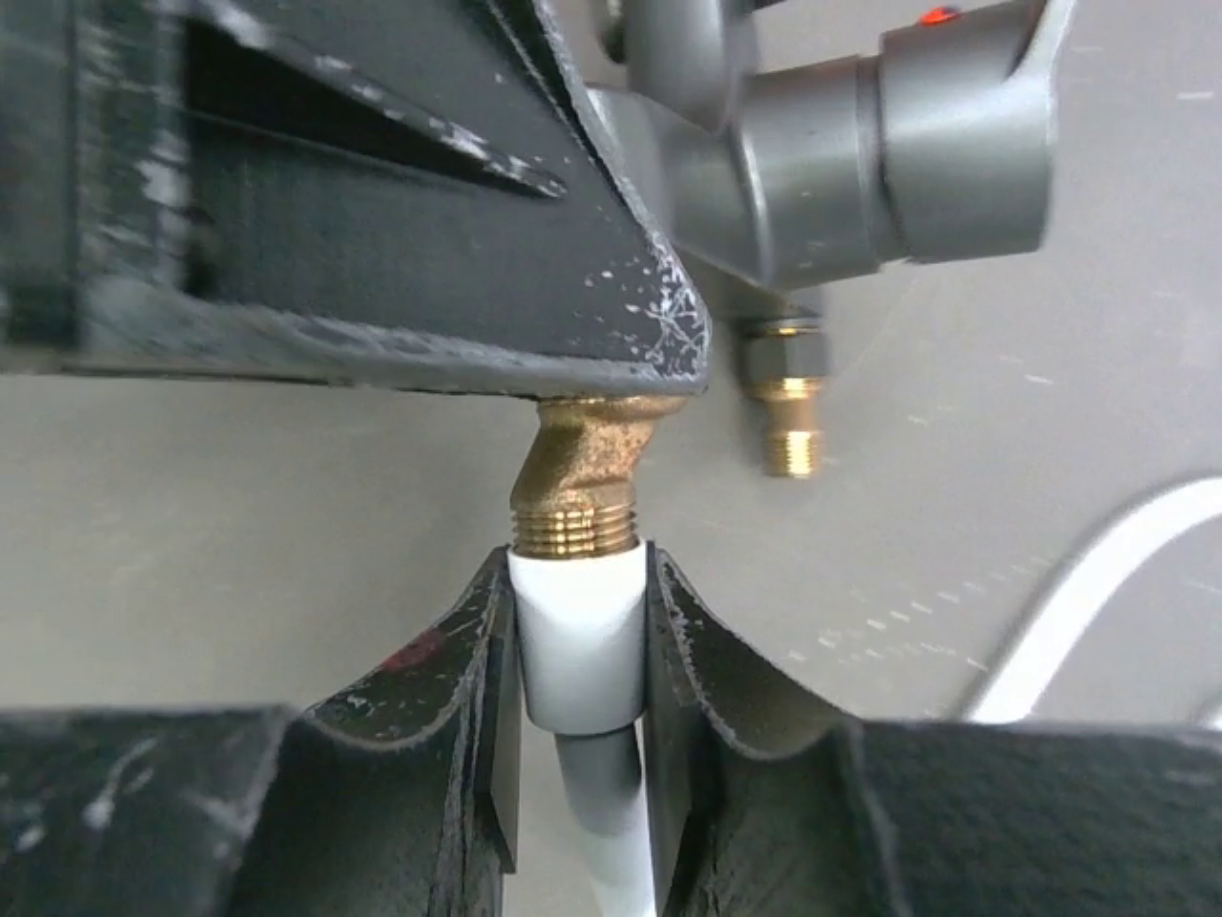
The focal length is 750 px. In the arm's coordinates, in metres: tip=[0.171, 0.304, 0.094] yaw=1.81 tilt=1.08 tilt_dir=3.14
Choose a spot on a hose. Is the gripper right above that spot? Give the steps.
Hose: pixel (579, 640)
Where the gripper would land: (592, 566)
Error right in the picture ≈ -0.022 m
Error up in the picture ≈ -0.011 m
Picture right, in the arm's axes = (cos(yaw), sin(yaw)) = (cos(1.81), sin(1.81)) = (-0.237, 0.972)
Picture up, in the arm's axes = (-sin(yaw), cos(yaw)) = (-0.972, -0.237)
Move = error right · picture right + error up · picture up = -0.022 · (-0.237, 0.972) + (-0.011) · (-0.972, -0.237) = (0.016, -0.019) m
Target = tip + move = (0.171, 0.304) + (0.016, -0.019) = (0.187, 0.285) m
Distance to move = √(0.016² + (-0.019)²) = 0.025 m
Lined up (within 0.02 m)? 0.025 ≥ 0.02, so no
